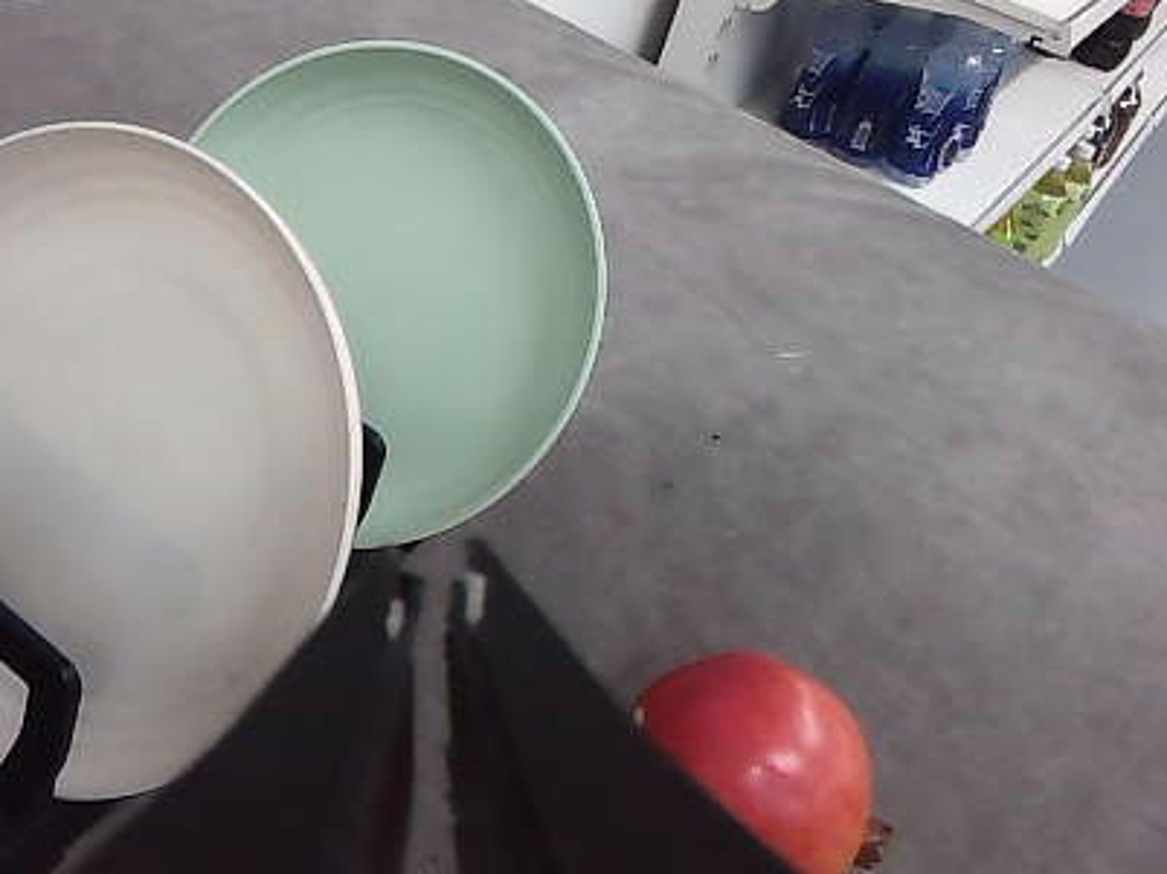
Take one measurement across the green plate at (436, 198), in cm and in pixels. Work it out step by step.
True size ≈ 19.5 cm
Edge pixels: (344, 48), (519, 479)
Size in the image = √((519 - 344)² + (479 - 48)²) = 465 px
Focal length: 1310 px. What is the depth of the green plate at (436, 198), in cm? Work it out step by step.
Distance = focal length · true size / size in the image = 1310 · 19.5 / 465 = 54.9 cm
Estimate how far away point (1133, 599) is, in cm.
63.6
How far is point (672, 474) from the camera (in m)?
0.63
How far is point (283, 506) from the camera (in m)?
0.40
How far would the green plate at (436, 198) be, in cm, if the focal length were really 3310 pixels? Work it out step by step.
Distance = focal length · true size / size in the image = 3310 · 19.5 / 465 = 138.8 cm
